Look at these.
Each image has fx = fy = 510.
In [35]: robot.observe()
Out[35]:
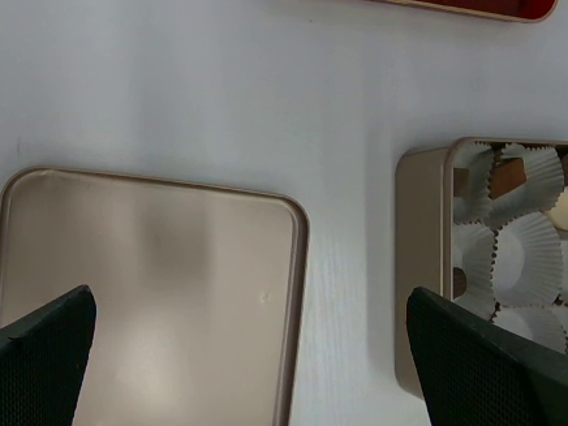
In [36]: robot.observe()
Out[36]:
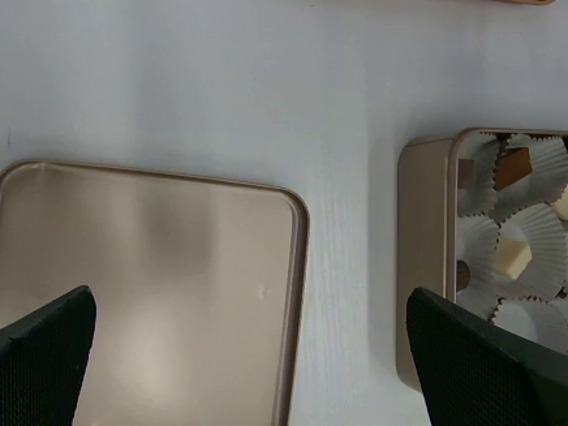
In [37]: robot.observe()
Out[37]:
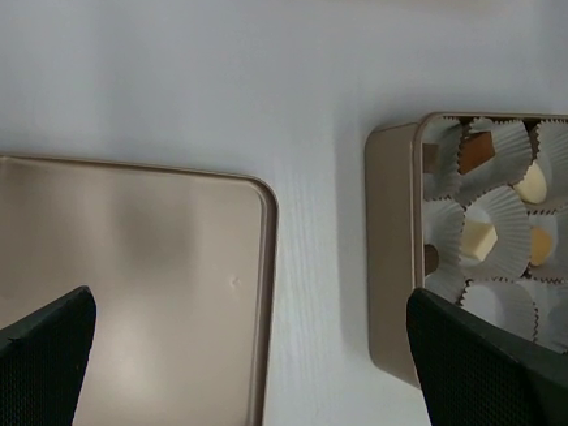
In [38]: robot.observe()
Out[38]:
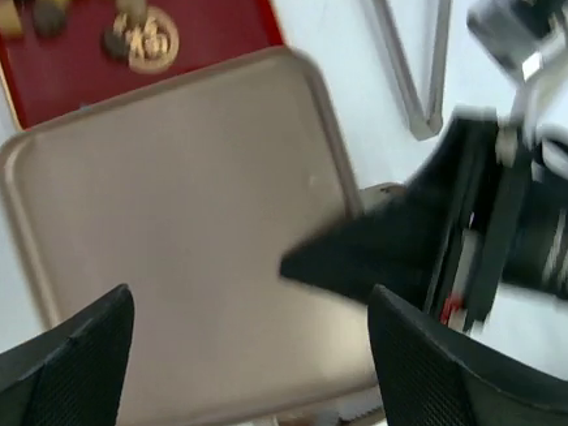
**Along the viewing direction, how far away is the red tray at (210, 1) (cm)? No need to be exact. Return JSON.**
{"answer_cm": 47}

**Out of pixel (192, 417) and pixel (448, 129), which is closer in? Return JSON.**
{"answer": "pixel (448, 129)"}

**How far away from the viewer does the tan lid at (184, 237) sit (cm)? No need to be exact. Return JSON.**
{"answer_cm": 28}

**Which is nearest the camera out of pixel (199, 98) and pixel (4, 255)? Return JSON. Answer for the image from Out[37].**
{"answer": "pixel (4, 255)"}

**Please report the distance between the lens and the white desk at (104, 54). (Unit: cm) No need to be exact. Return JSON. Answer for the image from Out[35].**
{"answer_cm": 30}

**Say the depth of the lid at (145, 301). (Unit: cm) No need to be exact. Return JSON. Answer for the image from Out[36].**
{"answer_cm": 30}

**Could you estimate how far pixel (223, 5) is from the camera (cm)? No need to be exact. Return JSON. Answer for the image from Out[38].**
{"answer_cm": 48}

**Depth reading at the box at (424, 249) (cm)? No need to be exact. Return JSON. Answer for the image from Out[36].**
{"answer_cm": 34}

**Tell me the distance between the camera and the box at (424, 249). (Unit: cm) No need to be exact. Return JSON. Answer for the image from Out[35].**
{"answer_cm": 34}

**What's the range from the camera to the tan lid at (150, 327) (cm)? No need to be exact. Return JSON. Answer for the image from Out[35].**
{"answer_cm": 31}

